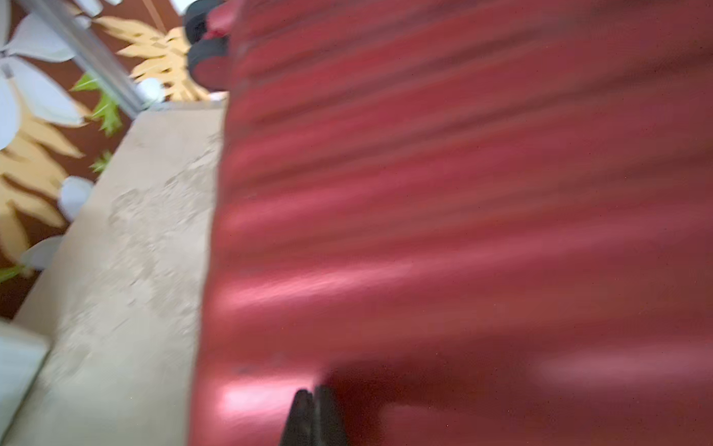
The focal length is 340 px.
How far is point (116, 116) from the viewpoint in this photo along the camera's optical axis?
62.1cm

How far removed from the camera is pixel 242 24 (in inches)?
7.34

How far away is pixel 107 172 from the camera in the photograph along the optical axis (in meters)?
0.528

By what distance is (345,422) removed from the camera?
9.3 cm

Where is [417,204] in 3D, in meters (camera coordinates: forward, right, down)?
(0.113, 0.018, -0.006)

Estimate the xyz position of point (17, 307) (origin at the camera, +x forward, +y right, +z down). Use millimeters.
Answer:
(500, -563, 130)

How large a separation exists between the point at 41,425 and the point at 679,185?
1.860 ft

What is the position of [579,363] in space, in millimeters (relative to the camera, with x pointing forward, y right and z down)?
(89, 51, 30)

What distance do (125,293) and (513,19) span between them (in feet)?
1.577

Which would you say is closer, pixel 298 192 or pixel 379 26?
pixel 298 192

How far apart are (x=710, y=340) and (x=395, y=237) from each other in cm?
7.0

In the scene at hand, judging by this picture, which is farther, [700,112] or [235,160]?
[235,160]

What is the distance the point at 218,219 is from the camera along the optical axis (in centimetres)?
13.5

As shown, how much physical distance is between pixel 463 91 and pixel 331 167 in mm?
52

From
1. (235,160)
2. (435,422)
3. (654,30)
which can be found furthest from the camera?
(235,160)

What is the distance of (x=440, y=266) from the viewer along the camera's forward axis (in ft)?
0.341

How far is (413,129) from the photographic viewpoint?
12.4 centimetres

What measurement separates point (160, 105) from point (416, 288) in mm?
638

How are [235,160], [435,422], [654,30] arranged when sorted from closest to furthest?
[435,422], [654,30], [235,160]

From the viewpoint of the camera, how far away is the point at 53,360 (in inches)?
15.47

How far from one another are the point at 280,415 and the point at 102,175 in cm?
60.8

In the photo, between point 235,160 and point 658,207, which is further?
point 235,160

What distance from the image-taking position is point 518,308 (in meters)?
0.095
